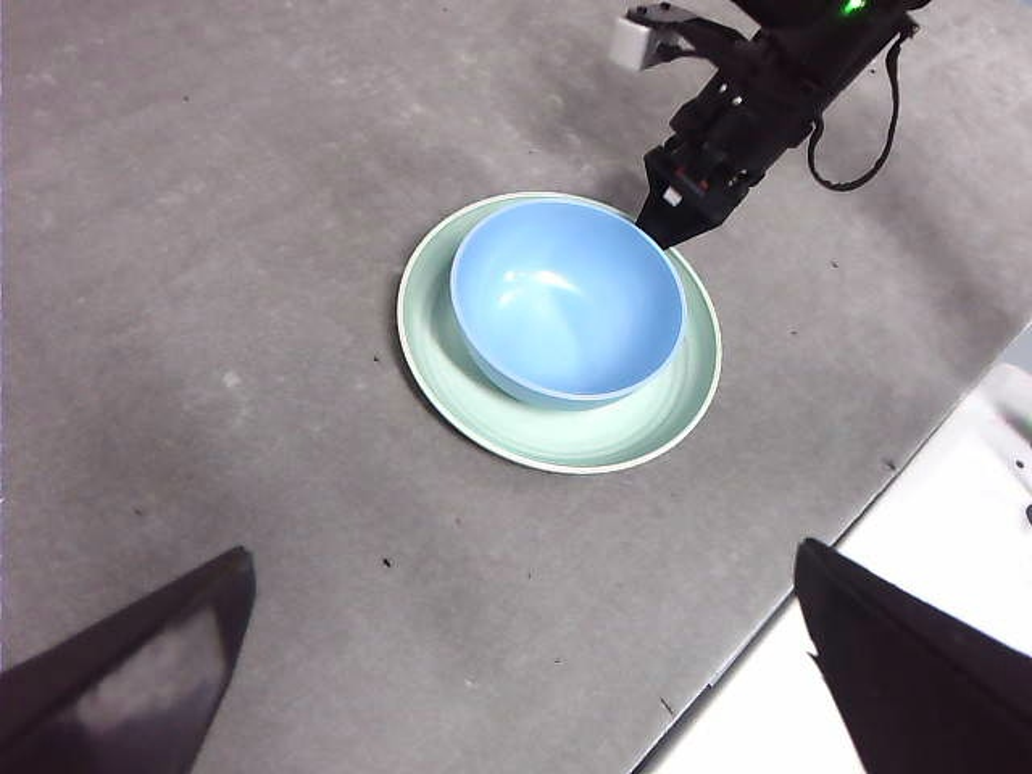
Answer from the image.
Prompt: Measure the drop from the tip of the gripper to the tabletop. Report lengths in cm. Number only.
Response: 26.1

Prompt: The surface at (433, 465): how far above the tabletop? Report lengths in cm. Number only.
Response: 0.0

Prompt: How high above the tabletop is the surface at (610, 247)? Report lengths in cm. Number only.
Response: 4.1

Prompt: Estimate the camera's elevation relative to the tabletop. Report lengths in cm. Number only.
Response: 38.0

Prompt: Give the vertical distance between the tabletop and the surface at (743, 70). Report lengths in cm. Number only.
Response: 15.3

